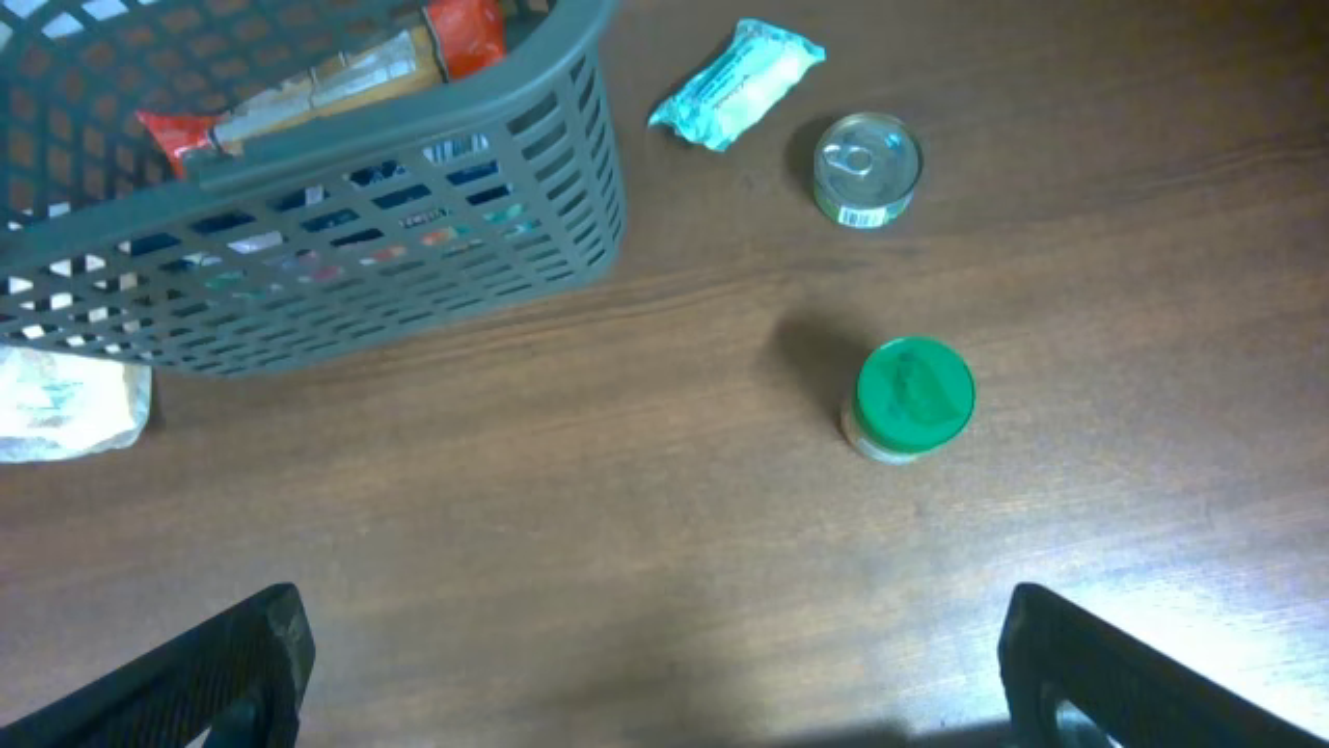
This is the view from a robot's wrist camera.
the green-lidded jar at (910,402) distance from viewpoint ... 383 mm
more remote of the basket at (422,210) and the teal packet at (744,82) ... the teal packet
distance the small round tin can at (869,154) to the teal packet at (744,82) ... 108 mm
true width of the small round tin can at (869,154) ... 72 mm
